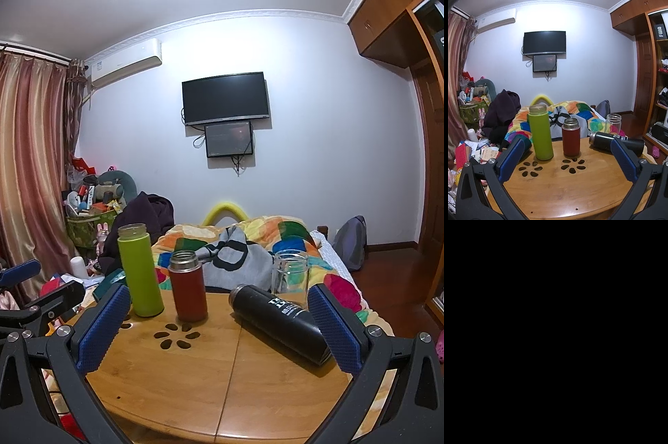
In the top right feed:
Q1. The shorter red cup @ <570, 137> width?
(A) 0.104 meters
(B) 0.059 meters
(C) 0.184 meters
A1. B

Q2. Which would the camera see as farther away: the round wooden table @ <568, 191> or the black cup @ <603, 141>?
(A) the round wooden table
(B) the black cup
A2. B

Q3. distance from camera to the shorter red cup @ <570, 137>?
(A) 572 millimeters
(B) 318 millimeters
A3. B

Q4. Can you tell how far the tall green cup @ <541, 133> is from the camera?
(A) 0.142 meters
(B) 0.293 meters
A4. B

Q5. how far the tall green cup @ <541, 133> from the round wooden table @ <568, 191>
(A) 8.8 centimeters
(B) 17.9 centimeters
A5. B

